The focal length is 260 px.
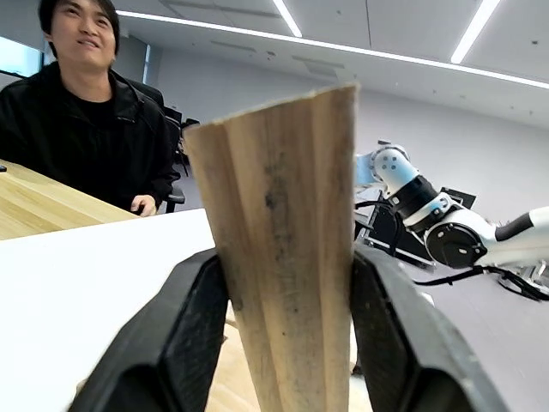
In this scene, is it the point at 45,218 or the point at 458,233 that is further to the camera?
the point at 45,218

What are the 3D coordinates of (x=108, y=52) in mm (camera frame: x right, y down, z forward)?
(-510, -507, 759)

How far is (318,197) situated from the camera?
69 millimetres

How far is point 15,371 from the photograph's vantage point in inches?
8.48

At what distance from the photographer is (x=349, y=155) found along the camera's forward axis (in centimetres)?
6.9

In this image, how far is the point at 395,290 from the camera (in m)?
0.064

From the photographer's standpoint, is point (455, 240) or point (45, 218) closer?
point (455, 240)

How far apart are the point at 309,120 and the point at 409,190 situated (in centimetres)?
32.8

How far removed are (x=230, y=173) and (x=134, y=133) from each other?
3.145 ft

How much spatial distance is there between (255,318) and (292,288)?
0.061ft

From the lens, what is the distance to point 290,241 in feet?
0.237

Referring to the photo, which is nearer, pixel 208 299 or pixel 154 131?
pixel 208 299

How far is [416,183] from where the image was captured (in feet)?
1.132

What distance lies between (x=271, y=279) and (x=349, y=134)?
46 millimetres

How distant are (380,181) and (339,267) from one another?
33.0 centimetres

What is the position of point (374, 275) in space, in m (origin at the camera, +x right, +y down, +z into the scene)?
(0.025, 0.014, 0.071)

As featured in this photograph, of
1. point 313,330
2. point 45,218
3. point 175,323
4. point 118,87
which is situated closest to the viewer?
point 175,323

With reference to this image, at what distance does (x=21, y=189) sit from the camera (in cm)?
58.5

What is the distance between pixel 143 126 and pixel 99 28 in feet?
0.887

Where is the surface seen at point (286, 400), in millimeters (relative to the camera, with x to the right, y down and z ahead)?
(1, 67, 99)

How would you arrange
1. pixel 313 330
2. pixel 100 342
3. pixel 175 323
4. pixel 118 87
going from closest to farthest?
pixel 175 323 → pixel 313 330 → pixel 100 342 → pixel 118 87

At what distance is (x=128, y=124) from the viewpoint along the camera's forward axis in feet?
2.749

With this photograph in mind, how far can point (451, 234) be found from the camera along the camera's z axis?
0.316 metres
